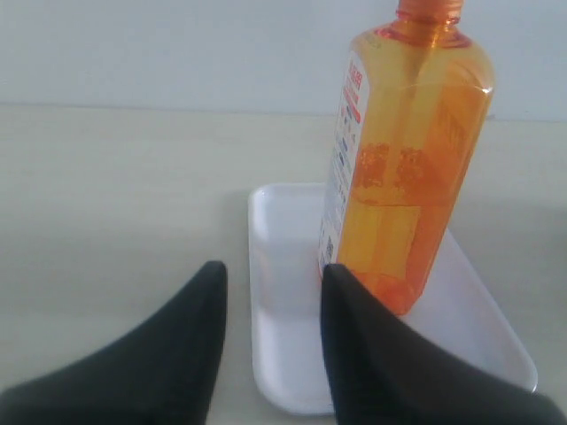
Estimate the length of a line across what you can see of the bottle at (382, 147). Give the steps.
Physical size ~ 9.0 cm
Edges: (336, 139), (467, 164)
Apparent size = sqrt((467 - 336)**2 + (164 - 139)**2) = 133 px
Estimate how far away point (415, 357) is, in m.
0.08
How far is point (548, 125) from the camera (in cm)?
69.8
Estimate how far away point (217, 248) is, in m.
0.41
